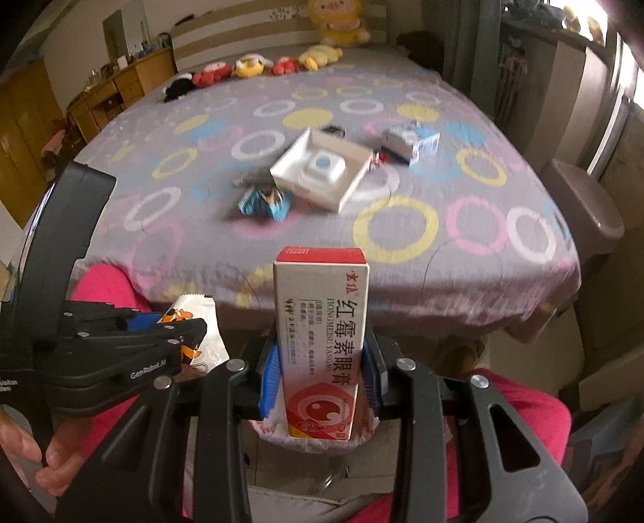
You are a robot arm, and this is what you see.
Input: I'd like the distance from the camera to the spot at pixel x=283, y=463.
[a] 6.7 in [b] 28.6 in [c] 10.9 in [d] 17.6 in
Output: d
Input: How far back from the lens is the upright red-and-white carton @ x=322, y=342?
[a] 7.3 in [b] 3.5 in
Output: b
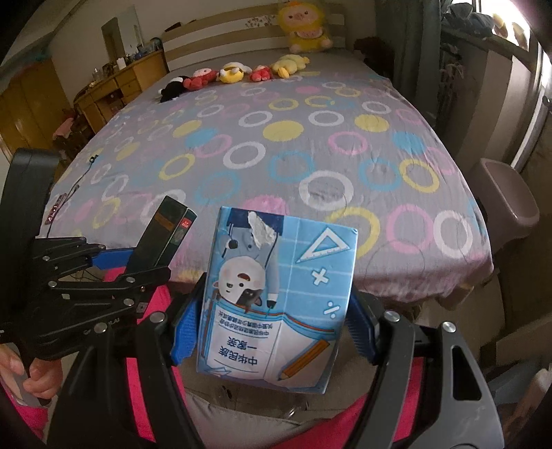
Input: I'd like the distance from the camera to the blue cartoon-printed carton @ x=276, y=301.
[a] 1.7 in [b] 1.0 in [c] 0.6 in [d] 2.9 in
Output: d
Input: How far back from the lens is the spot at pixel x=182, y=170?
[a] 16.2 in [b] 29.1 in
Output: a
